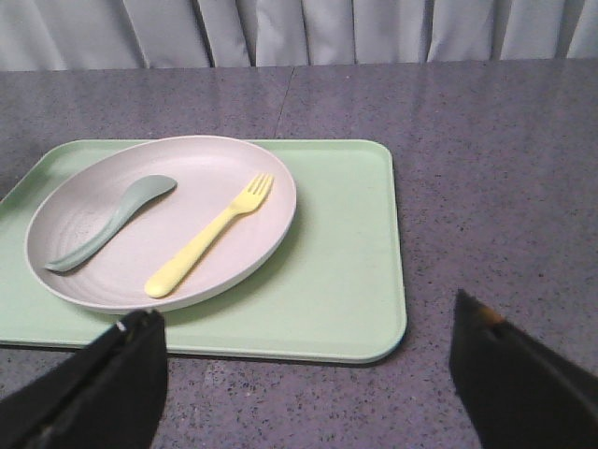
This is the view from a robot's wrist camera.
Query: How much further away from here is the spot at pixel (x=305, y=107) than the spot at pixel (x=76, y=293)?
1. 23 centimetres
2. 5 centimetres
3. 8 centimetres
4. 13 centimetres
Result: 1
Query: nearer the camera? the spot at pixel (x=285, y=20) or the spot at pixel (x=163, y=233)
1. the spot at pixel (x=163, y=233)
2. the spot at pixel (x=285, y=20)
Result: 1
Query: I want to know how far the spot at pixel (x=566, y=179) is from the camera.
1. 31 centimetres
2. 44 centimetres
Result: 2
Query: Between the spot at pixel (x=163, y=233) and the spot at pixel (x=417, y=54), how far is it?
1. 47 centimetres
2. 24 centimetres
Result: 1
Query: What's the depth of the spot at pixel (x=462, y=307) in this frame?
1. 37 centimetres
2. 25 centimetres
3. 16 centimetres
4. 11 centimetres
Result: 4
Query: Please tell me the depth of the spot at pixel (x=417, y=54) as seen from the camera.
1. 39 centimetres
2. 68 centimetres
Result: 2
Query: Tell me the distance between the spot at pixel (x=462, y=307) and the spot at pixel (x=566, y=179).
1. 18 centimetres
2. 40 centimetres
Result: 2
